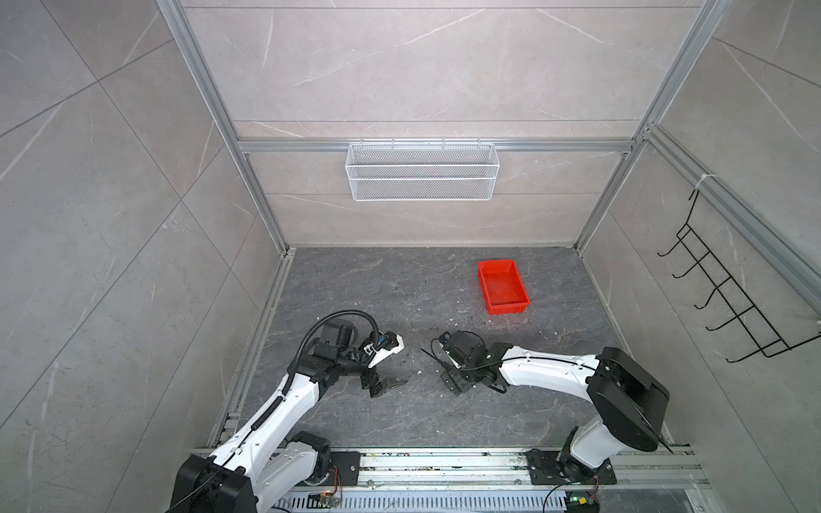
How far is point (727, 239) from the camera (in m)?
0.69
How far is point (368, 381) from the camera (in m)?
0.70
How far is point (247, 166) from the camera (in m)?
0.97
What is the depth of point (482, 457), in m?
0.78
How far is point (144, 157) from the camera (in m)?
0.65
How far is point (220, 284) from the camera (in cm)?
89.2
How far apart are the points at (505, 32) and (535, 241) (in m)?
0.74
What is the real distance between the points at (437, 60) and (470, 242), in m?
0.65
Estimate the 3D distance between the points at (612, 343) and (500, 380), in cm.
56.2
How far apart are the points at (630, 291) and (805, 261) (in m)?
0.47
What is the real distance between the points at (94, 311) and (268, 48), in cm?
68.0
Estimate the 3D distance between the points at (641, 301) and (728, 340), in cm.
28.7
